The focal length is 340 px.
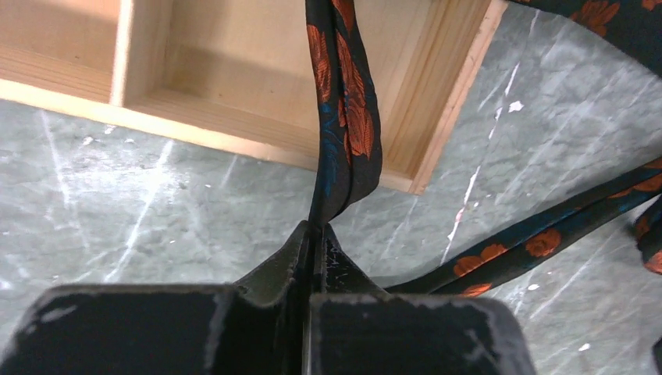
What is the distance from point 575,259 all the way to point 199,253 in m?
0.260

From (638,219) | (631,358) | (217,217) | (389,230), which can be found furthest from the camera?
(631,358)

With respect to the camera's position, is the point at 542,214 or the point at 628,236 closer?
the point at 542,214

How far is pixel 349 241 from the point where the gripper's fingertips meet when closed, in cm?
5.5

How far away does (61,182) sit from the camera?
15.6 centimetres

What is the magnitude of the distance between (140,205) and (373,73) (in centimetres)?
13.2

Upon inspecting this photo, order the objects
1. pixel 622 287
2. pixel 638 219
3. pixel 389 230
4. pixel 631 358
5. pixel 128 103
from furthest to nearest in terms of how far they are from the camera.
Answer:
pixel 631 358 → pixel 622 287 → pixel 638 219 → pixel 389 230 → pixel 128 103

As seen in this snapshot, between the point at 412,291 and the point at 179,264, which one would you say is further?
the point at 412,291

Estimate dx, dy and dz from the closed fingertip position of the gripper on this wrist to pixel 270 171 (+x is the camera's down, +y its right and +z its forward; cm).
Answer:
(-2.7, -2.5, 2.4)

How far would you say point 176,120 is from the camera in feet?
0.359

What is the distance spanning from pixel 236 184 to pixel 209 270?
55 mm

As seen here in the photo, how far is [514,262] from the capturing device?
0.690ft

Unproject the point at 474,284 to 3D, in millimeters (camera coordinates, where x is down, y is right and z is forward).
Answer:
(60, 91, 211)

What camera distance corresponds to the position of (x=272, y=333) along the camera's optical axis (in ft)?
0.158

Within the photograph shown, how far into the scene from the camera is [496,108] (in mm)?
184

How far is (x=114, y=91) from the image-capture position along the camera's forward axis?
3.99 inches

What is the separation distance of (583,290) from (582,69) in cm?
17.4

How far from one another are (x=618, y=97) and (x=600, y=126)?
18 millimetres

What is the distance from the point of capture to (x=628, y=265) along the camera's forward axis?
258 mm

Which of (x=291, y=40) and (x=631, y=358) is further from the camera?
(x=631, y=358)

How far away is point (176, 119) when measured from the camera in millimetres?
112

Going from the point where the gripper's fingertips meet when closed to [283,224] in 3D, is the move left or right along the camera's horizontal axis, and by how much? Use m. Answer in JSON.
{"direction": "left", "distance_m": 0.020}

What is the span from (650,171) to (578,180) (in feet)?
0.157

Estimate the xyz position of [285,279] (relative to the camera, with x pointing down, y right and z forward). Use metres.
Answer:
(0.022, -0.011, 0.084)

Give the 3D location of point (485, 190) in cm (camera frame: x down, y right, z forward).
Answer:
(0.0, 9.4, 20.4)

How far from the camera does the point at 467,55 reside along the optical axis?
120 mm

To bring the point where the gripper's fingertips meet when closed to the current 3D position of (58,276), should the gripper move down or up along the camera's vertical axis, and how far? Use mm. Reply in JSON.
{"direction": "down", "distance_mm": 28}
